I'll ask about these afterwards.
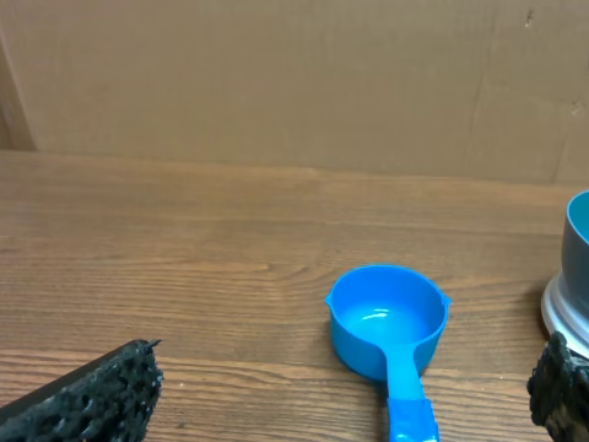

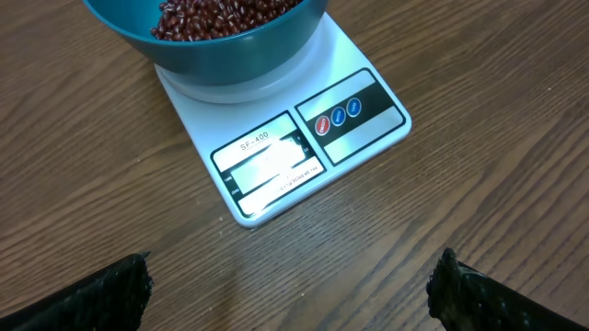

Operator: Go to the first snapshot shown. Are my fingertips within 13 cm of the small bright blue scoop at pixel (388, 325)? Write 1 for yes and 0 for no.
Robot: 0
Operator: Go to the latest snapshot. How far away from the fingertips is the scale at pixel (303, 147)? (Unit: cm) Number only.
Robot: 13.6
